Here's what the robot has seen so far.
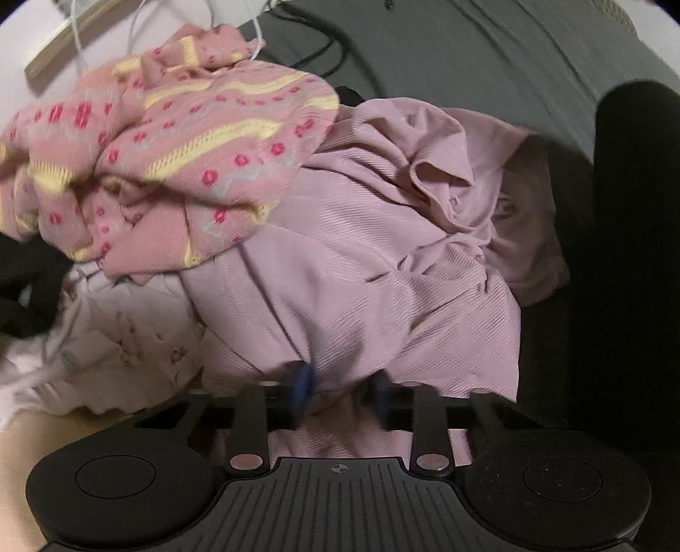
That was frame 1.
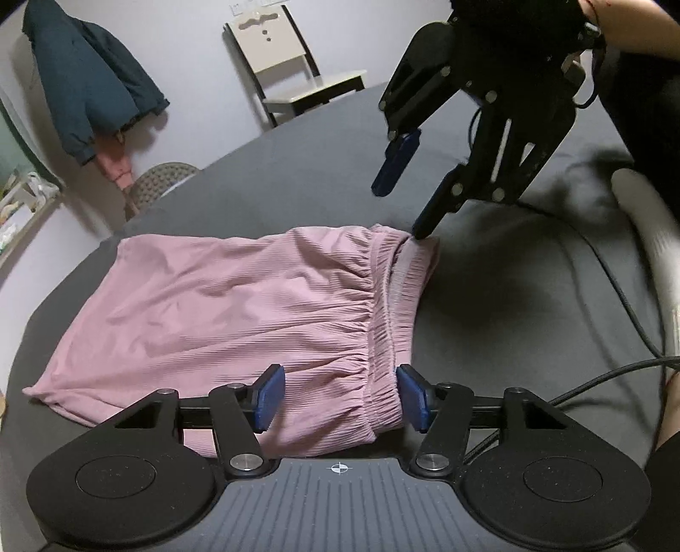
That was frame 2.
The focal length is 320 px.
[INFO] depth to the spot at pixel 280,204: 17 inches
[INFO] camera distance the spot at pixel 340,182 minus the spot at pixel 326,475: 14 inches
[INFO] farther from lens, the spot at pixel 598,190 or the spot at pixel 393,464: The spot at pixel 598,190
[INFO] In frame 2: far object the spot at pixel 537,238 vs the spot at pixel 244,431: The spot at pixel 537,238
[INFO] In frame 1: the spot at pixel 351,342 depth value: 5 inches
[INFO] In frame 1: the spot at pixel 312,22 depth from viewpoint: 11 inches
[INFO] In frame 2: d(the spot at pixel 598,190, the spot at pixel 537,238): 6 inches
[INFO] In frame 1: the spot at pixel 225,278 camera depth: 5 inches
